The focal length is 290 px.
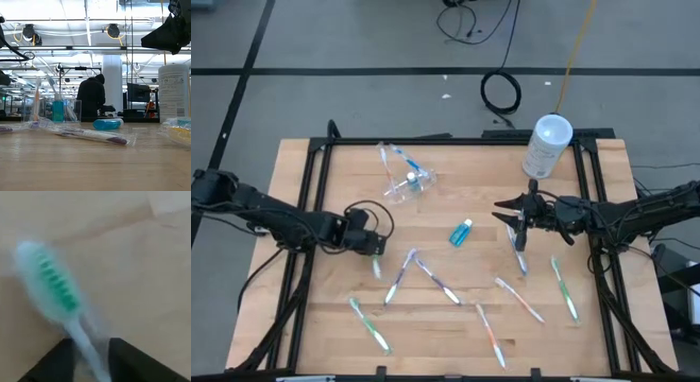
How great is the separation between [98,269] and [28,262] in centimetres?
2.5

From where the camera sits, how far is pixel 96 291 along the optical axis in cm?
10.5

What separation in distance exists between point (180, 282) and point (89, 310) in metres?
0.04

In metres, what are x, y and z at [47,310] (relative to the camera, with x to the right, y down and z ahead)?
(-0.016, 0.008, 0.097)

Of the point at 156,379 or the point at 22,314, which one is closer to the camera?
the point at 156,379

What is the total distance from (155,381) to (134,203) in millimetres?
66

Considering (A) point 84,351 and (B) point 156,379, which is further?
(A) point 84,351

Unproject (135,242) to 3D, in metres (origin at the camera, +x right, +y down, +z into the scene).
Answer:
(0.014, -0.016, 0.109)

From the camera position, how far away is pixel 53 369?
7.6 centimetres

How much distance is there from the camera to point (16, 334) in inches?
3.73

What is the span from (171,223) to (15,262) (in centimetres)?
5.9

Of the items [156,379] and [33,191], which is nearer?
[156,379]

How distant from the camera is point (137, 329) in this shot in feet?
0.35

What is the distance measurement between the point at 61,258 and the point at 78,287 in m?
0.01

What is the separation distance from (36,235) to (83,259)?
1.9 centimetres

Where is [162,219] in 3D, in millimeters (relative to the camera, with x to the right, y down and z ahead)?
(25, -25, 112)

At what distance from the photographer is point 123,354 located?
90 mm

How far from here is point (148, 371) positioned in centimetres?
7.8

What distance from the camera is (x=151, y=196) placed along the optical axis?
11.2 centimetres

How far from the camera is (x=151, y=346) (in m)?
0.11

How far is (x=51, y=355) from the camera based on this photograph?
0.09m
